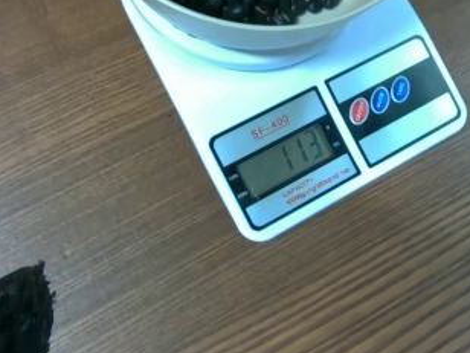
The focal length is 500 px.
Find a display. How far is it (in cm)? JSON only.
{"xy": [302, 150], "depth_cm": 27.4}
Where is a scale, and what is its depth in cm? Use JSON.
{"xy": [310, 115], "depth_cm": 27.7}
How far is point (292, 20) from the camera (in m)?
0.262
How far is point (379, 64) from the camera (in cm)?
28.8
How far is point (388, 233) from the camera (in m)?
0.289
